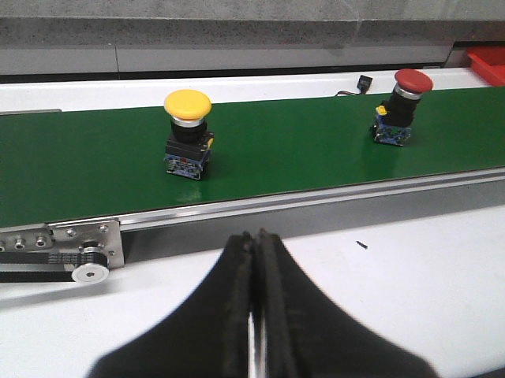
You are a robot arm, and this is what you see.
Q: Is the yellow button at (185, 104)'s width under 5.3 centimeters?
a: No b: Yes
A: b
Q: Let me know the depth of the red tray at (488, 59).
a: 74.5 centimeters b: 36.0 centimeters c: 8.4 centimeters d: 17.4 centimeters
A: a
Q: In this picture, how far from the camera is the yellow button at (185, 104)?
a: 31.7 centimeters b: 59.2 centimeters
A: a
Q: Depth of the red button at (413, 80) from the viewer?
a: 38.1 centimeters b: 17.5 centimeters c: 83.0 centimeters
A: a
